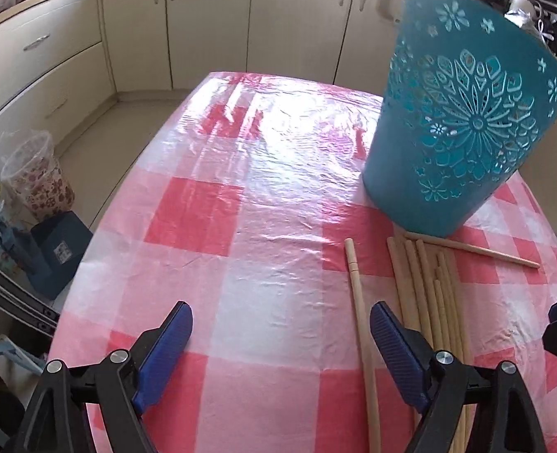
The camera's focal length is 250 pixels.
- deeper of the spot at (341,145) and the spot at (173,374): spot at (341,145)
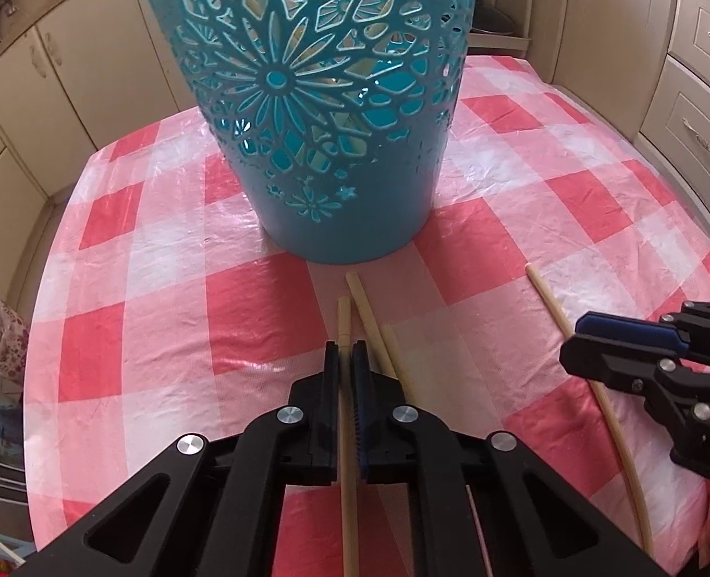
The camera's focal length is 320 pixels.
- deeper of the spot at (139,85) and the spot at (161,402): spot at (139,85)
